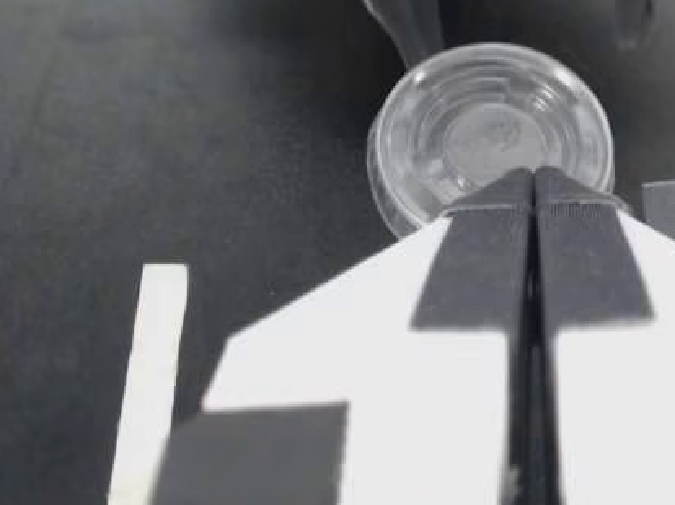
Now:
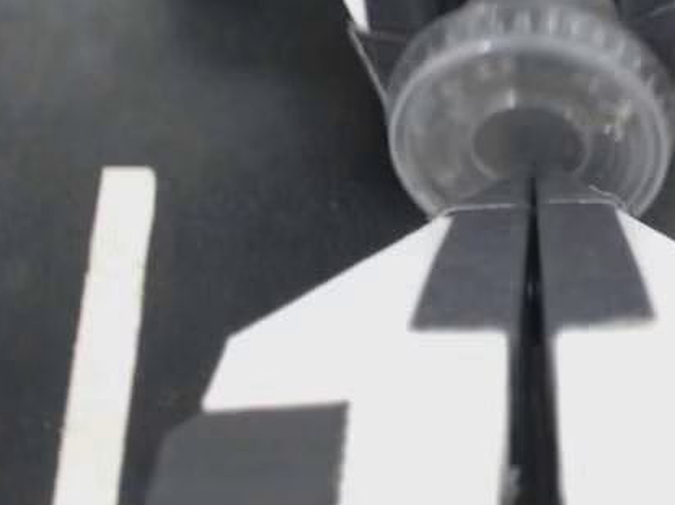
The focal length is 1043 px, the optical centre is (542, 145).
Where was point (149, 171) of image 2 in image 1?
[183, 265]
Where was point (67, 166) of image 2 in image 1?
[112, 261]
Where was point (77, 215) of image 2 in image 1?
[121, 304]
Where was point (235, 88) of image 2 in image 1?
[258, 192]
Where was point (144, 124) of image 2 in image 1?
[179, 224]
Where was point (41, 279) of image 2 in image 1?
[90, 360]
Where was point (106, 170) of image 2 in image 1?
[146, 264]
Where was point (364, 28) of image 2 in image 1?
moved
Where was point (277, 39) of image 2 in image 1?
[295, 149]
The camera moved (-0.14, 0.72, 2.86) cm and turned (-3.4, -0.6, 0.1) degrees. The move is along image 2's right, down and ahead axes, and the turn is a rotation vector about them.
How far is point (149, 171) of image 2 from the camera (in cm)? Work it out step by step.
In image 1: (183, 265)
Lens distortion: small
With the camera's turn undone = (183, 265) rotated by (3.4, 0.6, -0.1) degrees = (197, 203)
Shift in x = 197 − 149 = 48 px
Pixels from centre = 197 − 542 = -345 px
Depth = (focal length × move right − pixels from centre × move ahead) ÷ shift = (1043 × (-0.14) − (-345) × 2.86) ÷ 48 = (-146.02 − (-986.7)) ÷ 48 = 840.68 ÷ 48 = 17.5 cm
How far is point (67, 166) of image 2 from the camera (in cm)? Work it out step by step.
In image 1: (112, 261)
Lens distortion: small
With the camera's turn undone = (112, 261) rotated by (3.4, 0.6, -0.1) degrees = (127, 199)
Shift in x = 127 − 67 = 60 px
Pixels from centre = 127 − 542 = -415 px
Depth = (focal length × move right − pixels from centre × move ahead) ÷ shift = (1043 × (-0.14) − (-415) × 2.86) ÷ 60 = (-146.02 − (-1186.9)) ÷ 60 = 1040.88 ÷ 60 = 17.3 cm
